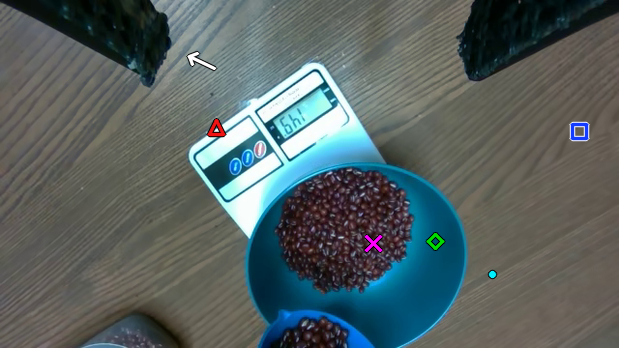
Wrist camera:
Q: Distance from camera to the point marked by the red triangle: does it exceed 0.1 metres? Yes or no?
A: Yes
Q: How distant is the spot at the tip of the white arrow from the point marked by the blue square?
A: 0.392 metres
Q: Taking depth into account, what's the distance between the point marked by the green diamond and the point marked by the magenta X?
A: 0.053 metres
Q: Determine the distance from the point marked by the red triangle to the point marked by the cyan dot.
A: 0.352 metres
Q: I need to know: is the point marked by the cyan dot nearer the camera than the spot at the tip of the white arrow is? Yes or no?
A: No
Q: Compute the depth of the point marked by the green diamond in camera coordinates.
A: 0.271 metres
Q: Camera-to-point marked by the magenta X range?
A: 0.284 metres
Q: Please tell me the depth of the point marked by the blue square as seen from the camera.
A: 0.318 metres
